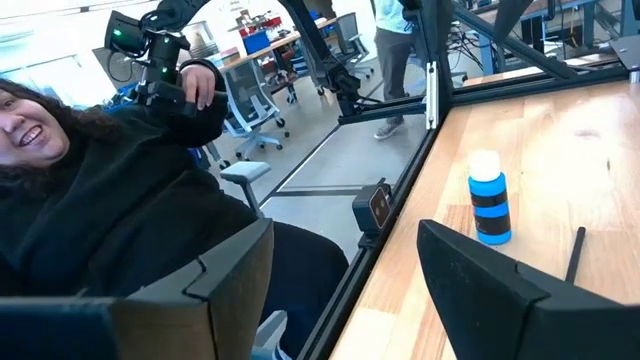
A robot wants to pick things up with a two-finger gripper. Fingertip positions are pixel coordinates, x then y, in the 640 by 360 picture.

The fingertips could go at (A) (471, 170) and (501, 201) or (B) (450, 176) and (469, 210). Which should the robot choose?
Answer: A

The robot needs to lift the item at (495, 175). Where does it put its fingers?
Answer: [[465, 174], [511, 194]]

